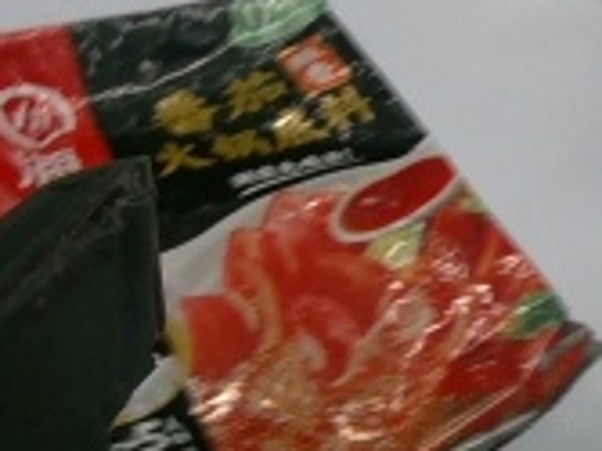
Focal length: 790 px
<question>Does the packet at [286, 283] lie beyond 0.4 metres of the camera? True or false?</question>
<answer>false</answer>
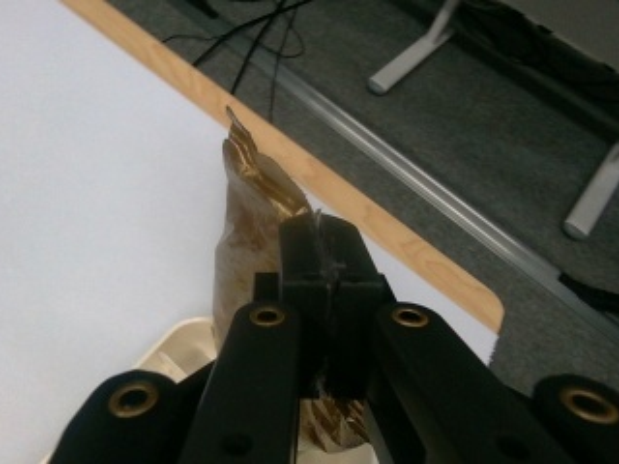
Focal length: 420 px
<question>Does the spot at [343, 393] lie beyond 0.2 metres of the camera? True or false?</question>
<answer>false</answer>
